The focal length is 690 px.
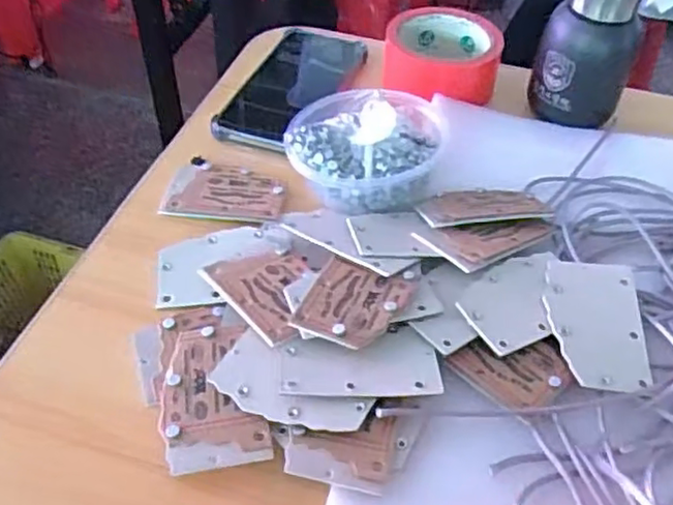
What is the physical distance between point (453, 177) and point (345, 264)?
129 mm

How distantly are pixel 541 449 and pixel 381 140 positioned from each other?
21.5 centimetres

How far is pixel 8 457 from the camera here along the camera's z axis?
0.35 m

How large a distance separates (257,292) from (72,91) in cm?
160.2

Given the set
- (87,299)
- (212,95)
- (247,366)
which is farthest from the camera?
(212,95)

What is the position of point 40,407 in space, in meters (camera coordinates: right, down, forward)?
(-0.159, 0.083, 0.377)

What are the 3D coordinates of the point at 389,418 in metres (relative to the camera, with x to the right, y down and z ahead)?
(0.028, 0.087, 0.359)

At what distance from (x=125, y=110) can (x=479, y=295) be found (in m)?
1.72

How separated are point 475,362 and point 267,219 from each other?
17.5 centimetres

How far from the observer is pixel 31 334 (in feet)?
1.34

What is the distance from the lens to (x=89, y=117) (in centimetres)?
186.1

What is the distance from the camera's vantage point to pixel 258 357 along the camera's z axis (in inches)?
14.82

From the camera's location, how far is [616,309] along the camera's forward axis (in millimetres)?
399

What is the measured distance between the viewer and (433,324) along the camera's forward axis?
1.282ft

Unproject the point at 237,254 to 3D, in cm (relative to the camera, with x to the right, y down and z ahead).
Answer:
(-6.3, 0.1, 44.0)

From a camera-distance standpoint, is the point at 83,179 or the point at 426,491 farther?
the point at 83,179

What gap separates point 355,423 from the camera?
0.35 m

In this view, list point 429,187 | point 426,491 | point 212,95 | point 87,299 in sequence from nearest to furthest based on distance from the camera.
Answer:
point 426,491 → point 87,299 → point 429,187 → point 212,95

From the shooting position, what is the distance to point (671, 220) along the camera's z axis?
457 mm

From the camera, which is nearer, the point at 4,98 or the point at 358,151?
the point at 358,151

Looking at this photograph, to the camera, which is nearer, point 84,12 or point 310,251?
point 310,251

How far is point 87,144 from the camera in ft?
6.12

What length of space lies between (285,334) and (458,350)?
0.317ft
